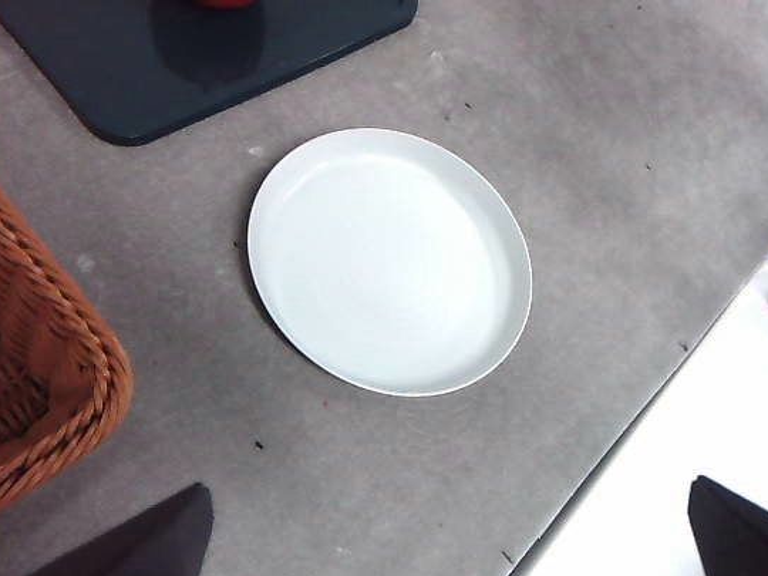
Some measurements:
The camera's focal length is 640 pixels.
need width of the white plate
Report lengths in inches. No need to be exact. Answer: 7 inches
